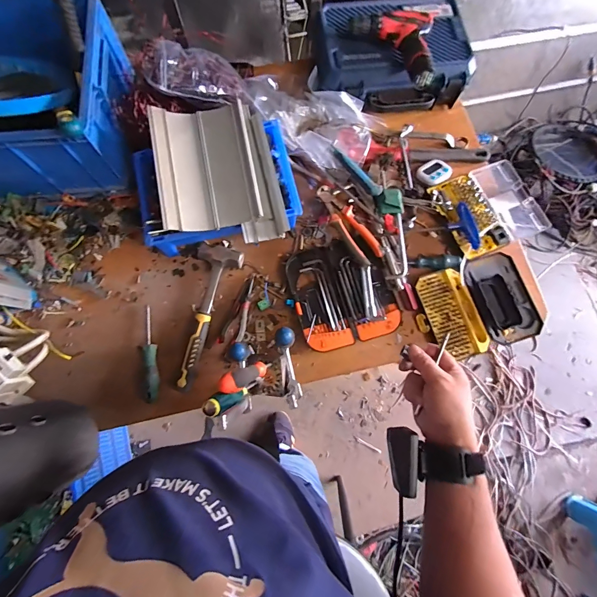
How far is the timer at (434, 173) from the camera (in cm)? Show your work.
Opposite edges: (418, 180), (449, 165)
Actual size parallel to the image plane ~ 8.1 cm
Size in pixels = sqrt((449 - 418)**2 + (180 - 165)**2) = 34 px
Focal length ~ 320 px
Distance = focal length * actual size / size in pixels = 320 * 8.1 / 34 = 76.2 cm
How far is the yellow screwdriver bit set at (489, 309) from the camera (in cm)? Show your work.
Opposite edges: (427, 323), (537, 283)
Actual size parallel to the image plane ~ 24.2 cm
Size in pixels = sqrt((537 - 427)**2 + (323 - 283)**2) = 117 px
Distance = focal length * actual size / size in pixels = 320 * 24.2 / 117 = 66.2 cm
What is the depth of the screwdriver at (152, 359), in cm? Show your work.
Opposite edges: (146, 307), (153, 401)
Actual size parallel to the image plane ~ 18.9 cm
Size in pixels = sqrt((153 - 146)**2 + (401 - 307)**2) = 94 px
Distance = focal length * actual size / size in pixels = 320 * 18.9 / 94 = 64.3 cm
